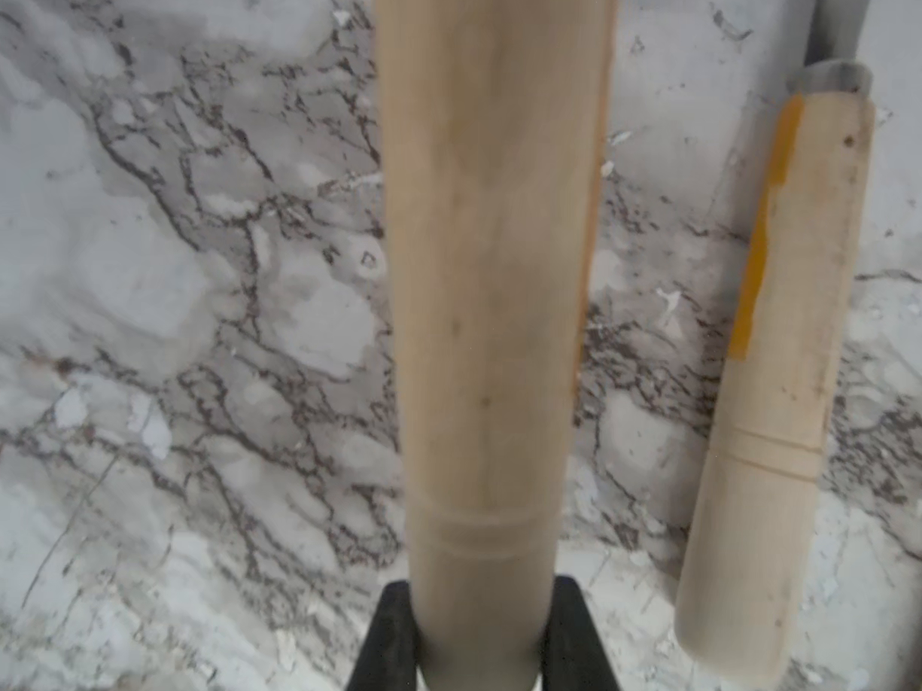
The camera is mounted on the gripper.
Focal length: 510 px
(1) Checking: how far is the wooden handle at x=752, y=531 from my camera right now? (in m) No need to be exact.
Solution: 0.11 m
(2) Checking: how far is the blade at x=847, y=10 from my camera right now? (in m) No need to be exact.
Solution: 0.14 m
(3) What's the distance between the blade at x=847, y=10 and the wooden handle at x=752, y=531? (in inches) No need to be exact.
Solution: 5 in
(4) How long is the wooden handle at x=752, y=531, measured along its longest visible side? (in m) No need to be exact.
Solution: 0.13 m
